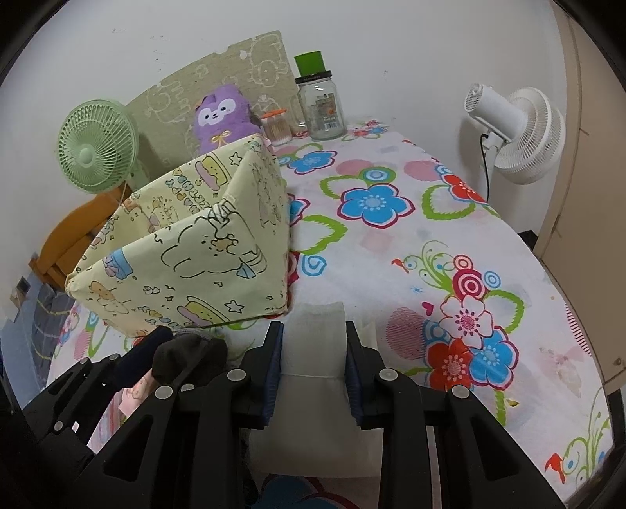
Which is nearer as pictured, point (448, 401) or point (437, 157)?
point (448, 401)

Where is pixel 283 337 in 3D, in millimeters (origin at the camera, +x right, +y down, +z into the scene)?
(-12, 30, 101)

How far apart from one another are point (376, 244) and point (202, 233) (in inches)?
5.62

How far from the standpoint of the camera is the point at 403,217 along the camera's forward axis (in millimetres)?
217

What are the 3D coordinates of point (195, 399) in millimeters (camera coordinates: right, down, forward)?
(-39, 45, 67)

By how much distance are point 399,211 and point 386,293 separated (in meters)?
0.100

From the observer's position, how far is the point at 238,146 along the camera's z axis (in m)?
0.215

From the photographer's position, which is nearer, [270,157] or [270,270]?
[270,270]

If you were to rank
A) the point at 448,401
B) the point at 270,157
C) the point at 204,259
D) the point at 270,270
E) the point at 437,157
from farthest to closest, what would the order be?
the point at 437,157 → the point at 270,157 → the point at 270,270 → the point at 204,259 → the point at 448,401

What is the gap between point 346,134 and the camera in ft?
1.404

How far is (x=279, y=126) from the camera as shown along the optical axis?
1.480ft

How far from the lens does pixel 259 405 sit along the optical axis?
6.6 centimetres

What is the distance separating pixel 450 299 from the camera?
0.148 m

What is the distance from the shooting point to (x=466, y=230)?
0.184m

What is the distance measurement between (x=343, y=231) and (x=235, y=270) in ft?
0.392

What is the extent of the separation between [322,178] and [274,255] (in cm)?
18.8

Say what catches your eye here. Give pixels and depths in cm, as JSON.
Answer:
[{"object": "flowered cloth", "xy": [391, 243], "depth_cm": 19.8}, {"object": "pouch", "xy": [187, 352], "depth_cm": 10.9}, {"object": "folded white cloth", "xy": [317, 317], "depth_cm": 10.4}]

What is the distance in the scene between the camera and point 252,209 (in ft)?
0.448
